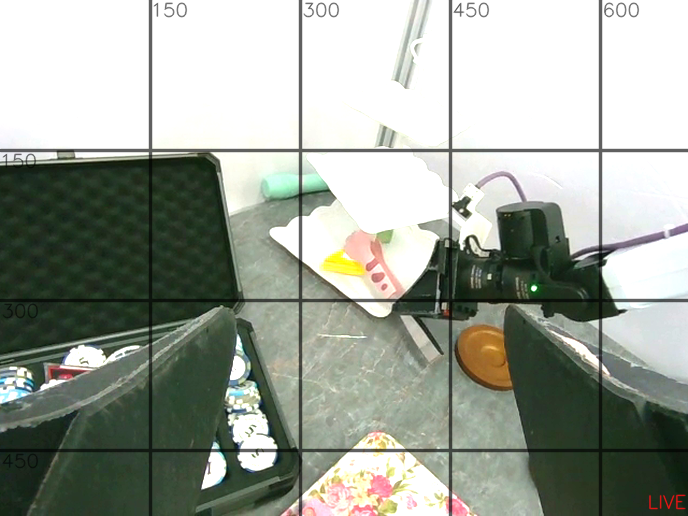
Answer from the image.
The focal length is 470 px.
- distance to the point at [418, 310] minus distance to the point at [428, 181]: -5.2 in
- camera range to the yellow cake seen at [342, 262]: 28.5 in
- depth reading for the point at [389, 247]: 31.0 in
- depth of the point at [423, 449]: 21.4 in
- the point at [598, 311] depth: 18.0 in
